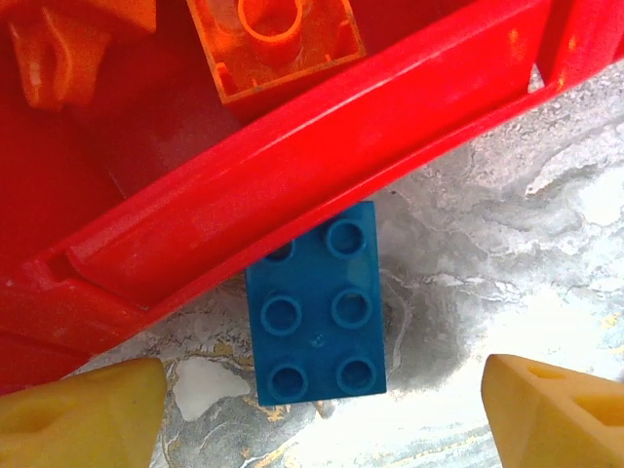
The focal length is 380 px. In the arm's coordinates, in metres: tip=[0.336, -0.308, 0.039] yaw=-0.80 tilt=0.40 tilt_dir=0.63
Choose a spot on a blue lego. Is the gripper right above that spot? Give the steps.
Blue lego: pixel (318, 322)
Where the gripper would land: (322, 378)
Error right in the image: about -0.001 m
Error up in the image: about 0.015 m
Image right, in the arm's axes = (cos(yaw), sin(yaw)) = (cos(-0.80), sin(-0.80)) = (0.697, -0.717)
Image up, in the arm's axes = (-sin(yaw), cos(yaw)) = (0.717, 0.697)
Move = error right * image right + error up * image up = -0.001 * (0.697, -0.717) + 0.015 * (0.717, 0.697) = (0.010, 0.011) m
Target = tip + move = (0.336, -0.308) + (0.010, 0.011) = (0.346, -0.297) m
Length of the move = sqrt(0.010^2 + 0.011^2) = 0.015 m
Lined up (within 0.02 m)? 0.015 < 0.02, so yes
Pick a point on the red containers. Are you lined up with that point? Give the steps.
Red containers: pixel (292, 194)
Where the gripper would land: (322, 378)
Error right in the image: about -0.006 m
Error up in the image: about 0.042 m
Image right, in the arm's axes = (cos(yaw), sin(yaw)) = (cos(-0.80), sin(-0.80)) = (0.697, -0.717)
Image up, in the arm's axes = (-sin(yaw), cos(yaw)) = (0.717, 0.697)
Move = error right * image right + error up * image up = -0.006 * (0.697, -0.717) + 0.042 * (0.717, 0.697) = (0.026, 0.034) m
Target = tip + move = (0.336, -0.308) + (0.026, 0.034) = (0.362, -0.274) m
Length of the move = sqrt(0.026^2 + 0.034^2) = 0.043 m
Lined up (within 0.02 m)? 0.043 >= 0.02, so no
